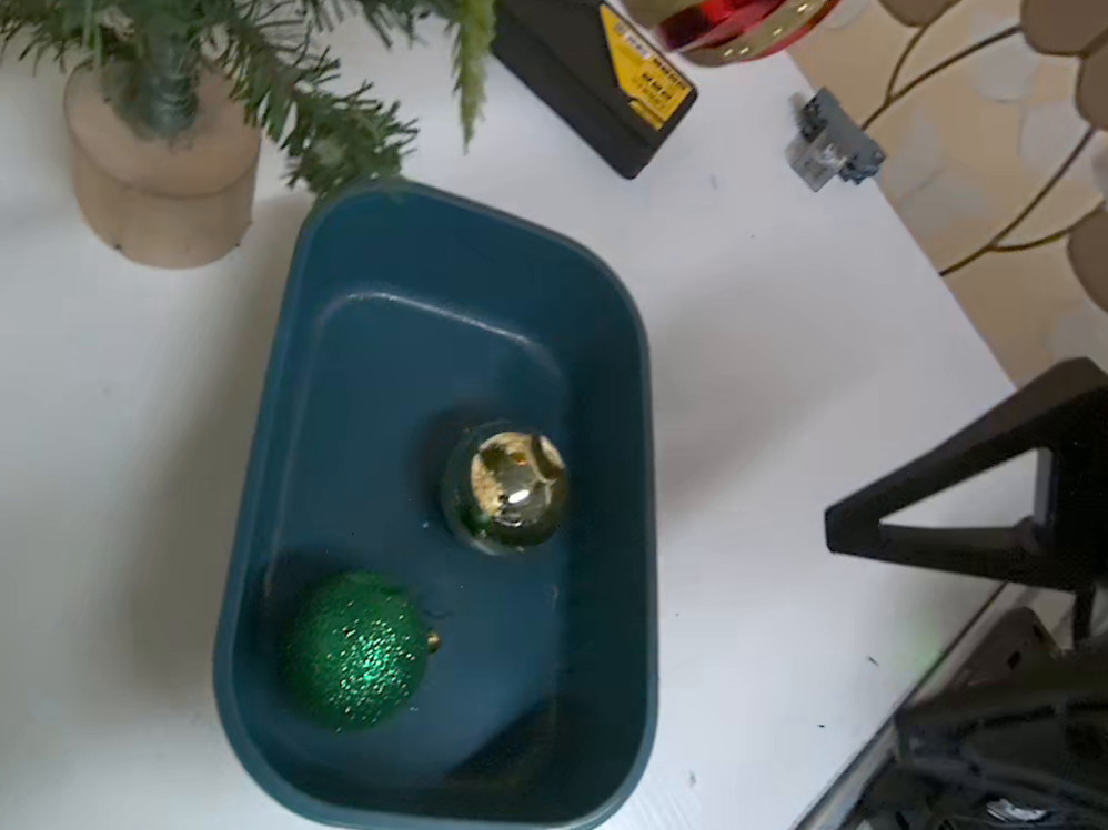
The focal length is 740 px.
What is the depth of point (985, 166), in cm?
59.0
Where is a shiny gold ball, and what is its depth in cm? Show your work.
Location: (506, 478)
Opposite edges: (442, 490), (570, 490)
Apparent size = 570 - 442 = 128 px
True size: about 5.5 cm
Distance = focal length * true size / apparent size = 740 * 5.5 / 128 = 31.8 cm
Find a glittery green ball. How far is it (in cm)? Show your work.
Location: (359, 630)
Opposite edges: (293, 618), (417, 685)
Apparent size = sqrt((417 - 293)^2 + (685 - 618)^2) = 141 px
True size: about 5.1 cm
Distance = focal length * true size / apparent size = 740 * 5.1 / 141 = 26.8 cm
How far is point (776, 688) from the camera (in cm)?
38.6
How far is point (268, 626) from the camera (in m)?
0.298
